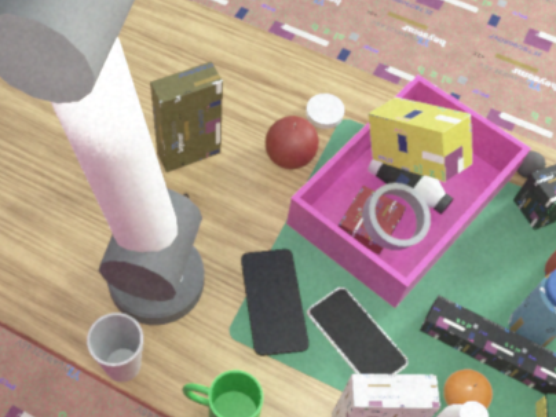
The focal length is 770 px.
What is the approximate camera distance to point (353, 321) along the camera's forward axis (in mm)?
1080

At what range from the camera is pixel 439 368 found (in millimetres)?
1065

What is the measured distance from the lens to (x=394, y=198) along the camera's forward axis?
119.2 cm

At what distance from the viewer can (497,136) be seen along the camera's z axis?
3.892 feet

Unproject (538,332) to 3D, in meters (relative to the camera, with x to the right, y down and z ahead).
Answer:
(0.337, 0.162, 1.041)

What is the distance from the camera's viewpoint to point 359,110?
127.7 cm

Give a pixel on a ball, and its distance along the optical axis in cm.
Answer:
(531, 164), 120.1 cm

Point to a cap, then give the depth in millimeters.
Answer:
(325, 110), 1252 millimeters

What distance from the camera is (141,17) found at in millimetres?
1345

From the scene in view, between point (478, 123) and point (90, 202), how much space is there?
59.2 centimetres

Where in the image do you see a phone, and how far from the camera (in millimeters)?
[355, 335], 1070 millimeters

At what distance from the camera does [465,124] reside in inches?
42.02

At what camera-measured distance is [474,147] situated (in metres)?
1.236

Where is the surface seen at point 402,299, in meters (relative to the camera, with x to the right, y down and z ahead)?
(0.173, 0.128, 1.103)
